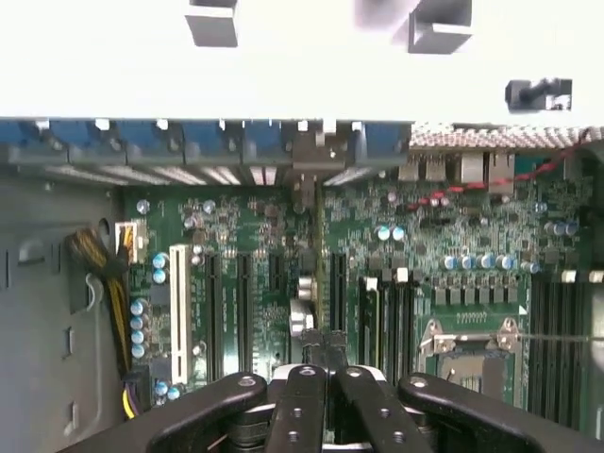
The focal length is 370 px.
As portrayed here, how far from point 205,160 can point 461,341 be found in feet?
0.707

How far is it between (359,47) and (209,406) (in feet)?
0.822

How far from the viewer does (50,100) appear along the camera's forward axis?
0.090m

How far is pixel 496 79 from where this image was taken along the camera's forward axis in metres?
0.099

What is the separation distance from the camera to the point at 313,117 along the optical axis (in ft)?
0.312

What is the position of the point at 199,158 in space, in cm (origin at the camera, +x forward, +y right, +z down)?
(13.4, -3.7, -2.6)

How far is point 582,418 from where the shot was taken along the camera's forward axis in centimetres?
26.7

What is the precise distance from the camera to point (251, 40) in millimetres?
254

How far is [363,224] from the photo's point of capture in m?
0.249

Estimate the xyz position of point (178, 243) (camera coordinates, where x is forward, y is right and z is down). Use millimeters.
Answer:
(239, -79, 8)

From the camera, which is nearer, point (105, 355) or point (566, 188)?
point (105, 355)

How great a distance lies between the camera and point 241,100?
9.3 cm

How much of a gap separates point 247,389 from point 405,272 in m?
0.161

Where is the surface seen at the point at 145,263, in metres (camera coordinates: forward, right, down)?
(0.237, -0.099, 0.021)

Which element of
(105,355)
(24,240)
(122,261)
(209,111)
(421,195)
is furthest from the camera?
(421,195)

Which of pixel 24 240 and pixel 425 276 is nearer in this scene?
pixel 24 240

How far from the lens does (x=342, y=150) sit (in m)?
0.139

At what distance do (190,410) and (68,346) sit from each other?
129 mm

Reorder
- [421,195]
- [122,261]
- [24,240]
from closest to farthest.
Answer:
[24,240]
[122,261]
[421,195]

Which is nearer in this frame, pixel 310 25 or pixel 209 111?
pixel 209 111

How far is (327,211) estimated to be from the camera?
0.810ft

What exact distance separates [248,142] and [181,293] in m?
0.136

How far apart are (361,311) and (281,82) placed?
18.4 centimetres
